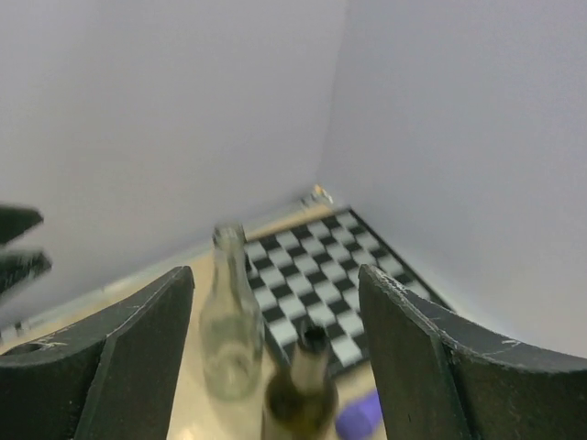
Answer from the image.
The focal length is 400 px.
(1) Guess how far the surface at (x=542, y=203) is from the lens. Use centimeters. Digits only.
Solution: 56.9
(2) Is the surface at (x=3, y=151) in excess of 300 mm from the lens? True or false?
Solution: True
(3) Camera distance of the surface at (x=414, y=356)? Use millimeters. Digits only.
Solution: 92
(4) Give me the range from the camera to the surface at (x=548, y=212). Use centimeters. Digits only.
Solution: 56.7
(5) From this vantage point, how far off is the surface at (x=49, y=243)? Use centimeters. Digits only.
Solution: 61.4
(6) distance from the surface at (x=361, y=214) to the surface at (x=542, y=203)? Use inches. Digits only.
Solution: 14.4
